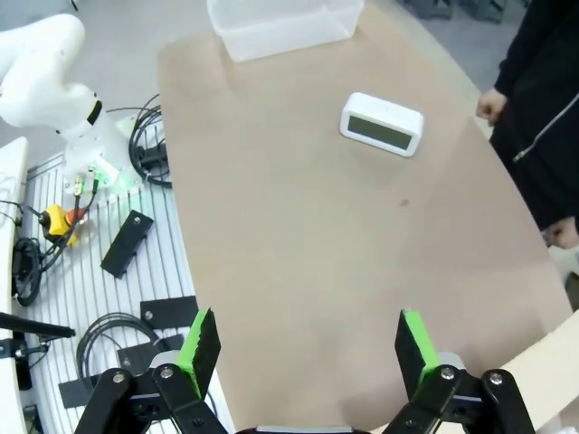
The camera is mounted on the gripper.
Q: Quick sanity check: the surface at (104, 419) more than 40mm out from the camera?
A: yes
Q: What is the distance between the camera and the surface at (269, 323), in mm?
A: I'd estimate 453mm.
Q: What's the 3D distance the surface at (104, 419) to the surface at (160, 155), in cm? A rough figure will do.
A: The distance is about 73cm.
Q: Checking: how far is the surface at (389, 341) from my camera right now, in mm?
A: That's 433mm.
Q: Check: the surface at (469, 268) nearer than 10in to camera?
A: no
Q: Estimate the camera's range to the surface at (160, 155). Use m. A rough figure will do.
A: 0.72m or so.
